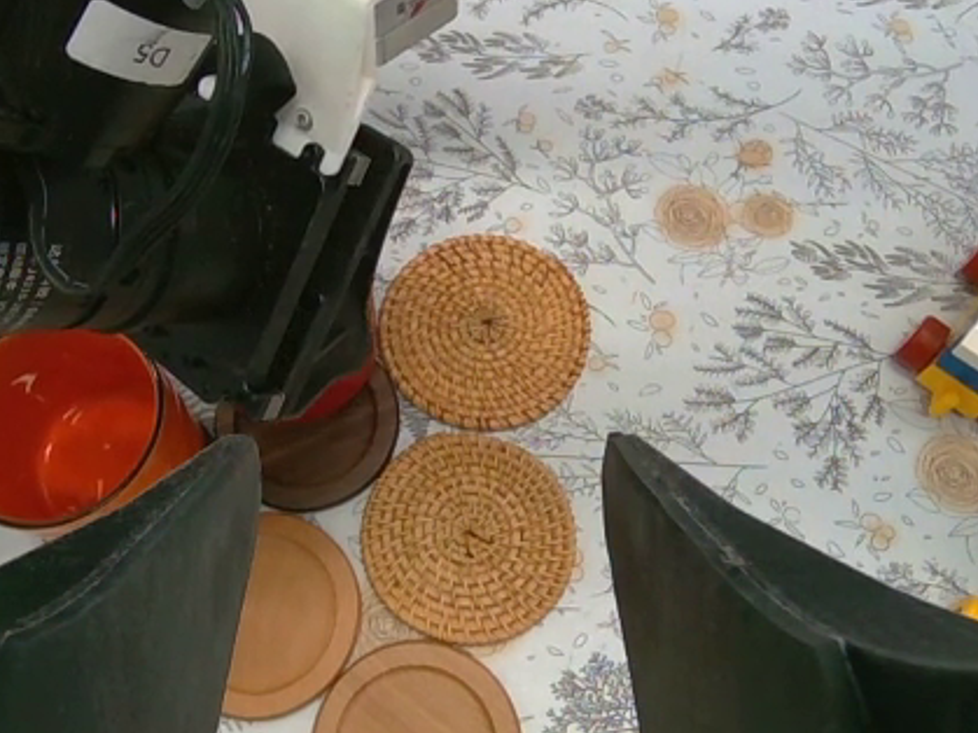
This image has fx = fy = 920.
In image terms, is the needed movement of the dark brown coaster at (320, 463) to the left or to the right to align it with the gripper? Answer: Right
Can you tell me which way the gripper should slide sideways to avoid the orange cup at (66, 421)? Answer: Right
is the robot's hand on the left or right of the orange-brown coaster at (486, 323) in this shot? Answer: Left
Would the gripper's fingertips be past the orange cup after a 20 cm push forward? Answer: Yes
